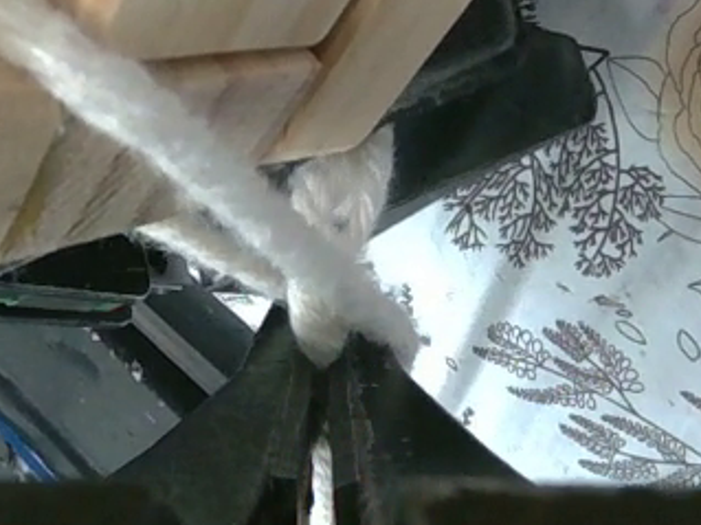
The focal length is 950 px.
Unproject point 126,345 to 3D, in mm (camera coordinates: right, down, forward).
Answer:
(-62, 23, 263)

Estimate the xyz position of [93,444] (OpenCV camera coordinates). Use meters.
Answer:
(-0.076, 0.053, 0.281)

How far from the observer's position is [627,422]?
176 millimetres

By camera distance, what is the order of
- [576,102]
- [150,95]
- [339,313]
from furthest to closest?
[576,102], [339,313], [150,95]

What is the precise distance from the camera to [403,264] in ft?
0.649

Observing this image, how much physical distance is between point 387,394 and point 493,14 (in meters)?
0.045

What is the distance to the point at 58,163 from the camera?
60mm

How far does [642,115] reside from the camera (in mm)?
160

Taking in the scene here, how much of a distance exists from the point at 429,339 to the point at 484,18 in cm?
10.0

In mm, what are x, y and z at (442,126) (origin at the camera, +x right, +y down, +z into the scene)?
(14, -21, 146)

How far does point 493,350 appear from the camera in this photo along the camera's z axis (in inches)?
7.47

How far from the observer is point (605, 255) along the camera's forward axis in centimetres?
17.1

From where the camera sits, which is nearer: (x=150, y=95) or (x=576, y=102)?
(x=150, y=95)

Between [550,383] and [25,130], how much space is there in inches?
5.69

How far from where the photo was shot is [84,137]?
0.194 feet

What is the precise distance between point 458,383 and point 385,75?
0.122 metres

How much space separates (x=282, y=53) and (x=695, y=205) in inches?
4.25

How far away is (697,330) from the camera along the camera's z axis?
6.46 inches

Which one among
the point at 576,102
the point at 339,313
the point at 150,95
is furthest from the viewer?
the point at 576,102

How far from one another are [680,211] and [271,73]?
0.361 feet

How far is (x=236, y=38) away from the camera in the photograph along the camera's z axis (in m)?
0.064
